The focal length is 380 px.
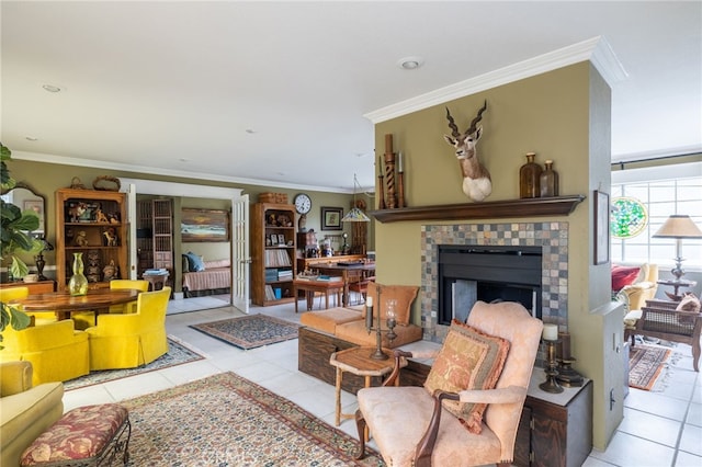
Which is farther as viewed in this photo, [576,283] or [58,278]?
[58,278]

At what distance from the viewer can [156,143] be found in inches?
185

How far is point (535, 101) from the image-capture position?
2648 millimetres

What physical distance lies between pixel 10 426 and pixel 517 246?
122 inches

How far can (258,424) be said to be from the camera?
2686mm

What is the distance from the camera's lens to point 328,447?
7.88 ft

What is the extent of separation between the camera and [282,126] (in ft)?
13.3

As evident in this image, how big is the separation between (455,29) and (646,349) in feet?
15.0

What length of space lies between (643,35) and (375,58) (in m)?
1.59

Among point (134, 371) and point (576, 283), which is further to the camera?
point (134, 371)

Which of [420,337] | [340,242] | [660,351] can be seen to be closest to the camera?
[420,337]

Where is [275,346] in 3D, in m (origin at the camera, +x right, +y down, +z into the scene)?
(-0.91, 1.38, 4.55)

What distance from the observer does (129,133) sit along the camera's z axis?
423 centimetres

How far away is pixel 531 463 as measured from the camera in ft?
7.05

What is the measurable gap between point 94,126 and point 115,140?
606 millimetres

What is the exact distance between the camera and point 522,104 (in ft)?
8.91

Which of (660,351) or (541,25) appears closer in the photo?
(541,25)

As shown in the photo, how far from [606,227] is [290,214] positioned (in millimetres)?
6040

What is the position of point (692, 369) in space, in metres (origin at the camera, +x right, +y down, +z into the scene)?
(3.47, 1.39, 3.81)

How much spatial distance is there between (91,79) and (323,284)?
4278 millimetres

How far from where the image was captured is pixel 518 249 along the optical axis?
9.00 ft

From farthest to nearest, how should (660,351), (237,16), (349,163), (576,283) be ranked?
(349,163)
(660,351)
(576,283)
(237,16)

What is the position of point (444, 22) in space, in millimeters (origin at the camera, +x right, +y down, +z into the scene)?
(519, -1170, 2078)
